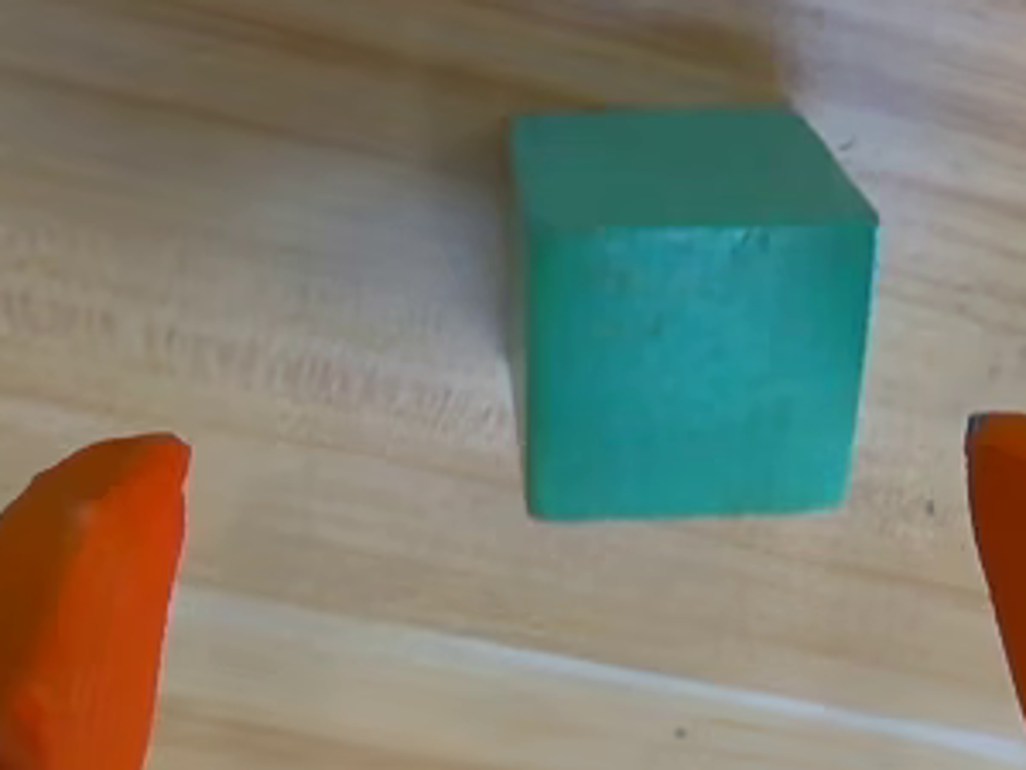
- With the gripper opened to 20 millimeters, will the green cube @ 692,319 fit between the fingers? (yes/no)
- no
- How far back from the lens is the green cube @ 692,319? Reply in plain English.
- The image puts the green cube @ 692,319 at a depth of 156 millimeters.
